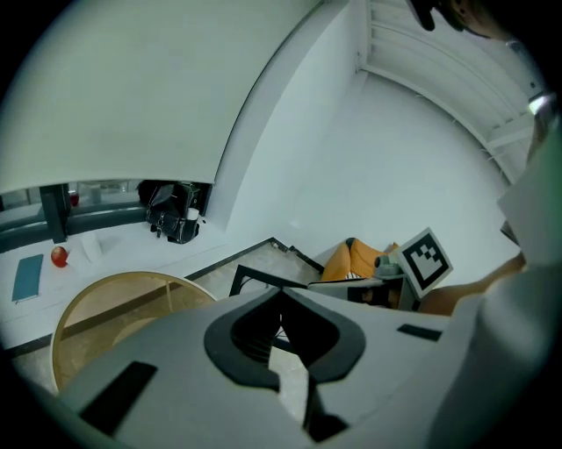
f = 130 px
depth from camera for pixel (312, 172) 153.5 cm.
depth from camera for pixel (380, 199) 129.7 cm.
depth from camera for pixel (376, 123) 112.9 cm.
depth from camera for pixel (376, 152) 121.2 cm.
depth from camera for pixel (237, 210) 85.7 cm.
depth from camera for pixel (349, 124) 124.8 cm.
